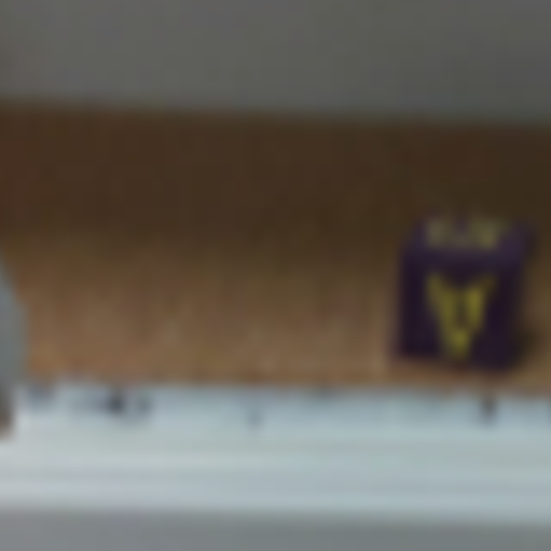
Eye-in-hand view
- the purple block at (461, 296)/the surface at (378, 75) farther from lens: The surface at (378, 75)
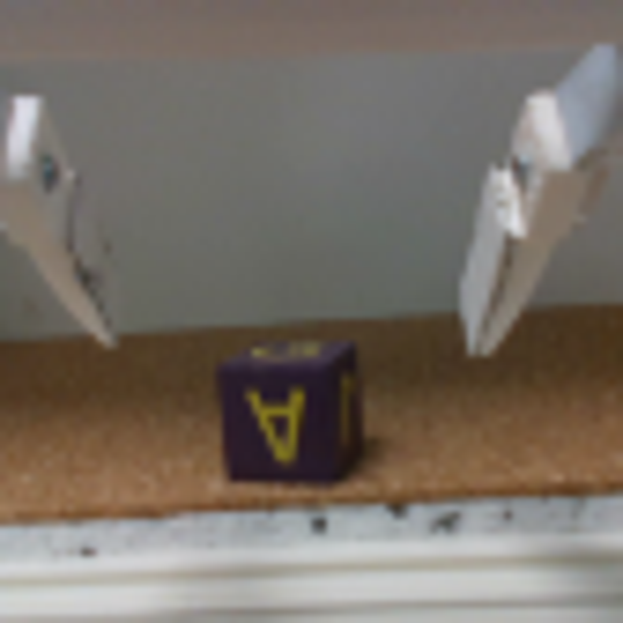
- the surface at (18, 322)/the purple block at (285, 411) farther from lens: The surface at (18, 322)
